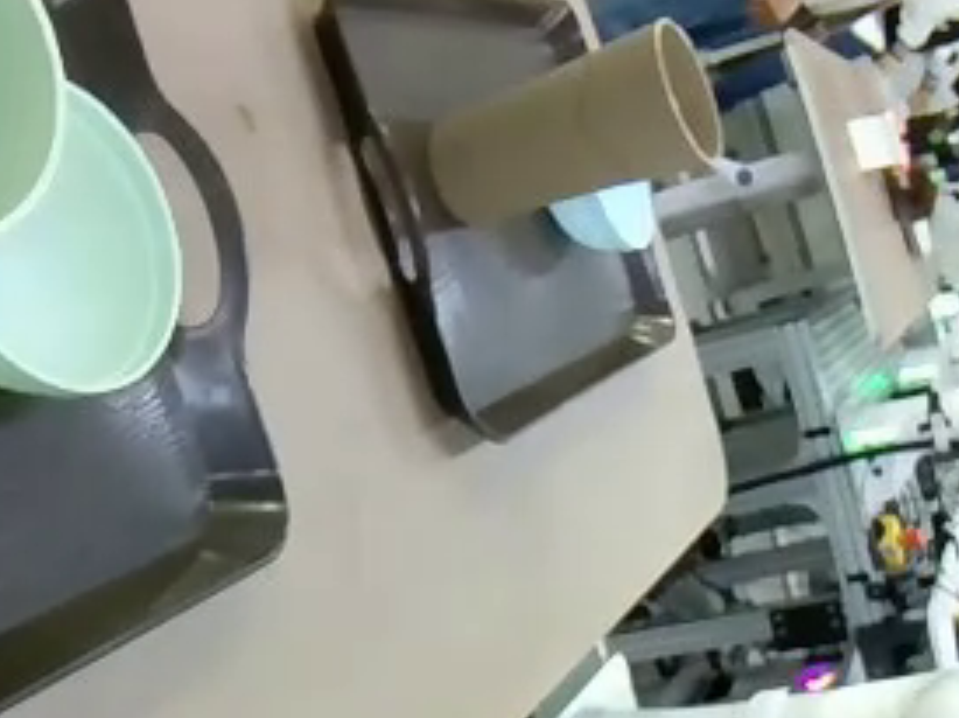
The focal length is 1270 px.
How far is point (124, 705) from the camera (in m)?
0.472
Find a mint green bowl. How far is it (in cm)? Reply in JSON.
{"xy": [68, 267], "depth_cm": 43.5}
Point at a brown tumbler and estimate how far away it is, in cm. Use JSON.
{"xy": [561, 131], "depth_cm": 67.8}
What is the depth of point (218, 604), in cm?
52.6
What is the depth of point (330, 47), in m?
0.662
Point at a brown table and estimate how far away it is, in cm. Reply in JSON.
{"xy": [330, 709], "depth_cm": 57.8}
